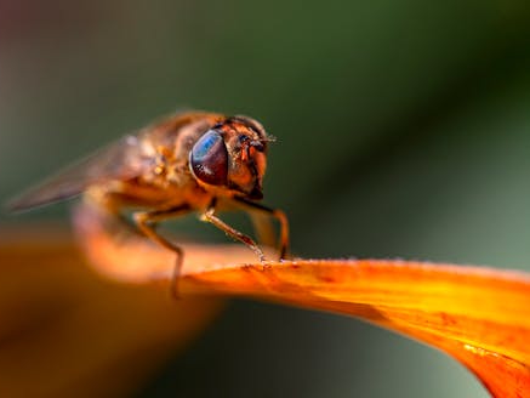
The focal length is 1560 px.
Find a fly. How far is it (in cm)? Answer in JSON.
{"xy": [172, 177], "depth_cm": 6.0}
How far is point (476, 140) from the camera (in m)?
0.075
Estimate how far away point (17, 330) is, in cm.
6.6
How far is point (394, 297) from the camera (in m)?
0.042
